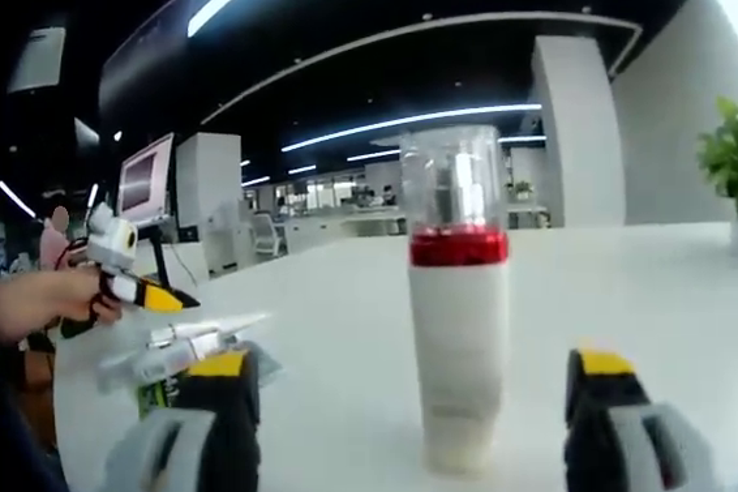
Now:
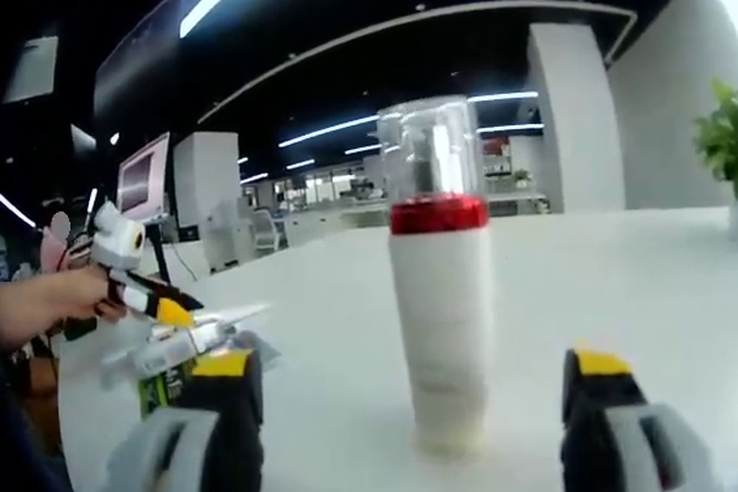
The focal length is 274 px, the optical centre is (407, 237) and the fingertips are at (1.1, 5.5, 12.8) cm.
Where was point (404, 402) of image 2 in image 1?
[412, 421]
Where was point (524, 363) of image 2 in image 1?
[534, 381]
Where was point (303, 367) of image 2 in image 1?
[303, 379]
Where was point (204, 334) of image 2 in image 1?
[204, 344]
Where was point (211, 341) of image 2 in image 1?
[212, 350]
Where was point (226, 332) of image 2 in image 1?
[226, 341]
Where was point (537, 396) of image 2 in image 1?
[546, 414]
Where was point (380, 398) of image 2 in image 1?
[384, 414]
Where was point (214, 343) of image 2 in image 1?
[214, 353]
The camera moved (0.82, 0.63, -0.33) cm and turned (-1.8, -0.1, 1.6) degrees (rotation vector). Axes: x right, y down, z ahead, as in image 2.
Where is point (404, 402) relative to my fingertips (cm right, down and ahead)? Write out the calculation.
Same point in image 1: (412, 421)
Lens distortion: too large to triangulate
Depth ≈ 15.8 cm
Right of the camera ≈ -0.2 cm
Down from the camera ≈ 11.0 cm
Offset = (right, down, depth) - fingertips = (-0.2, 11.0, 15.8) - (1.1, 5.5, 12.8) = (-1.3, 5.5, 3.0) cm
If I closed now, would that point be between the fingertips? no
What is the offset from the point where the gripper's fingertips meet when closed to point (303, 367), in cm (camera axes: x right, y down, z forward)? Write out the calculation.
Same point in image 1: (303, 379)
Lens distortion: too large to triangulate
Depth ≈ 21.1 cm
Right of the camera ≈ -9.3 cm
Down from the camera ≈ 11.6 cm
Offset = (right, down, depth) - fingertips = (-9.3, 11.6, 21.1) - (1.1, 5.5, 12.8) = (-10.4, 6.1, 8.3) cm
If I closed now, would that point be between the fingertips? no
